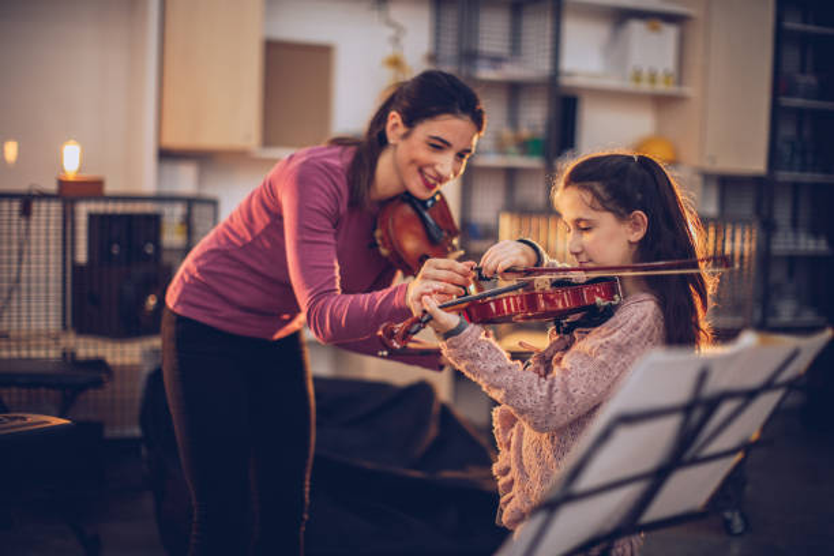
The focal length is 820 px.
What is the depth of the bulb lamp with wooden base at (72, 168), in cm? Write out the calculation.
Opposite edges: (74, 139), (74, 197)
Actual size ≈ 17.8 cm
Size in pixels = 197 - 139 = 58 px
Depth = focal length × actual size / size in pixels = 820 × 17.8 / 58 = 251.7 cm
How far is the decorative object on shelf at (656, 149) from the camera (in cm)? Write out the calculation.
Opposite edges: (636, 142), (678, 160)
Actual size ≈ 24.5 cm
Size in pixels = √((678 - 636)² + (160 - 142)²) = 46 px
Depth = focal length × actual size / size in pixels = 820 × 24.5 / 46 = 436.7 cm
